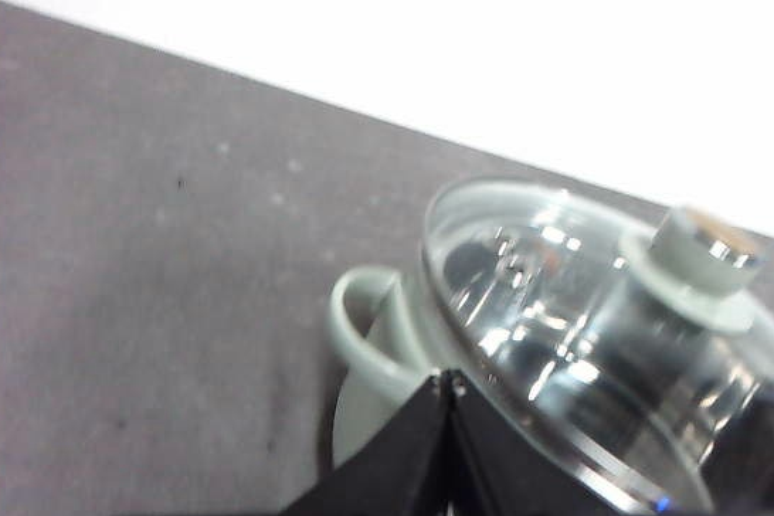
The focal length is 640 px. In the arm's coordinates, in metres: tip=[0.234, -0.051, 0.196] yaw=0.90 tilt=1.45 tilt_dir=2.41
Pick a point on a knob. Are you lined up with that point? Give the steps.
Knob: pixel (699, 260)
Where the gripper would land if it went straight down: below the picture
Error right in the picture ≈ 0.115 m
Error up in the picture ≈ 0.136 m
Picture right, in the arm's axes = (cos(yaw), sin(yaw)) = (cos(0.90), sin(0.90)) = (0.622, 0.783)
Picture up, in the arm's axes = (-sin(yaw), cos(yaw)) = (-0.783, 0.622)
Move = error right × picture right + error up × picture up = 0.115 × (0.622, 0.783) + 0.136 × (-0.783, 0.622) = (-0.035, 0.175) m
New position = tip + move = (0.234, -0.051) + (-0.035, 0.175) = (0.199, 0.124) m
Length of the move = √((-0.035)² + 0.175²) = 0.178 m
Lined up (within 0.02 m)? 0.178 ≥ 0.02, so no
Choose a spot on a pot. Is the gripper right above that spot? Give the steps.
Pot: pixel (363, 411)
Where the gripper would land if it went straight down: below the picture
Error right in the picture ≈ 0.008 m
Error up in the picture ≈ 0.122 m
Picture right, in the arm's axes = (cos(yaw), sin(yaw)) = (cos(0.90), sin(0.90)) = (0.622, 0.783)
Picture up, in the arm's axes = (-sin(yaw), cos(yaw)) = (-0.783, 0.622)
Move = error right × picture right + error up × picture up = 0.008 × (0.622, 0.783) + 0.122 × (-0.783, 0.622) = (-0.091, 0.082) m
New position = tip + move = (0.234, -0.051) + (-0.091, 0.082) = (0.143, 0.031) m
Length of the move = √((-0.091)² + 0.082²) = 0.122 m
Lined up (within 0.02 m)? 0.122 ≥ 0.02, so no
